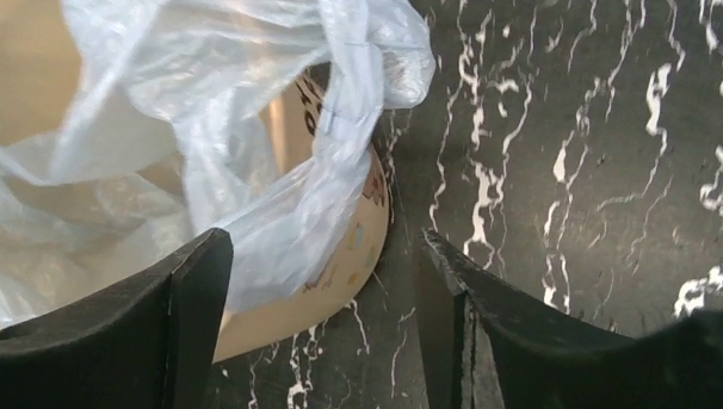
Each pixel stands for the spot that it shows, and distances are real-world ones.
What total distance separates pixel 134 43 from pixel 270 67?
56 millimetres

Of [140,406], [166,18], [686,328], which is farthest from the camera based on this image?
[166,18]

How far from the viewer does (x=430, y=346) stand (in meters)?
0.12

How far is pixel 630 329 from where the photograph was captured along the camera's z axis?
1.233 ft

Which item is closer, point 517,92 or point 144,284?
point 144,284

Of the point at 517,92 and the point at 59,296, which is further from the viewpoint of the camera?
the point at 517,92

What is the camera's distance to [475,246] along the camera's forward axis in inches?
16.46

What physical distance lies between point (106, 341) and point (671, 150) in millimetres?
408

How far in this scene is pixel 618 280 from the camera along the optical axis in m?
0.38

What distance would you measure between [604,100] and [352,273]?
0.23 m

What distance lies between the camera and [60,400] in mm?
59

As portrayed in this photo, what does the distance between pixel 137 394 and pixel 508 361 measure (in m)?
0.06

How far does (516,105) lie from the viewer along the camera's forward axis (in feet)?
1.38

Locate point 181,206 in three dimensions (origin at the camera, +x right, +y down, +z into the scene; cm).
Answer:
(-13.1, 0.2, 37.2)

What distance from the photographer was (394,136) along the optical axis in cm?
45.1

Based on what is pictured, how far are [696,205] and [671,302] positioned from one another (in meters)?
0.07

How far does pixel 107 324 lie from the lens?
0.08 m

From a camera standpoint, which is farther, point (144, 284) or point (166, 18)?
point (166, 18)

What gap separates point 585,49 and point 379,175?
0.19 m

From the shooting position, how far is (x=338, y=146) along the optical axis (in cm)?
18.8

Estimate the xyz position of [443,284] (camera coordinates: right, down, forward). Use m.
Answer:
(0.016, 0.016, 0.105)

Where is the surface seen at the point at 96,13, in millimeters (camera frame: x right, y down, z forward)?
(-111, -79, 207)

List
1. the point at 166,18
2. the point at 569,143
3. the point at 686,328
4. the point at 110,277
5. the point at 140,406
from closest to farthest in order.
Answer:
the point at 686,328 < the point at 140,406 < the point at 166,18 < the point at 110,277 < the point at 569,143
